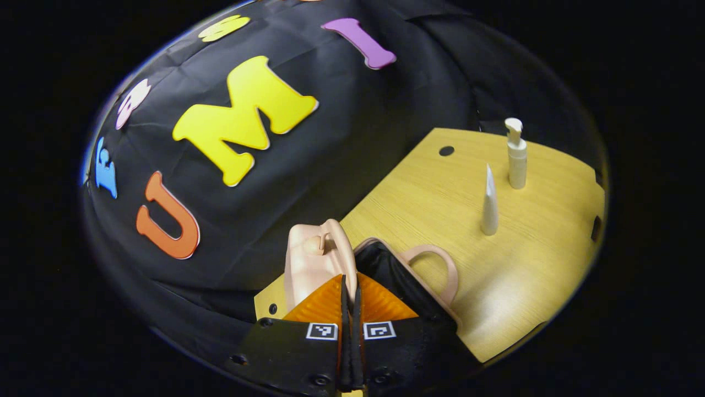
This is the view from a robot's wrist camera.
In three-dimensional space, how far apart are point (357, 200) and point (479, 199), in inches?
14.6 inches

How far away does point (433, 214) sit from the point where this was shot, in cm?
40.5 centimeters

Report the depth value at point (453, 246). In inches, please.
12.5 inches

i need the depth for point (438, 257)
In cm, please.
32.1 centimeters

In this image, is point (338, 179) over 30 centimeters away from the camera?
Yes

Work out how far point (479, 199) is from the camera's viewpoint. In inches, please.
13.5 inches

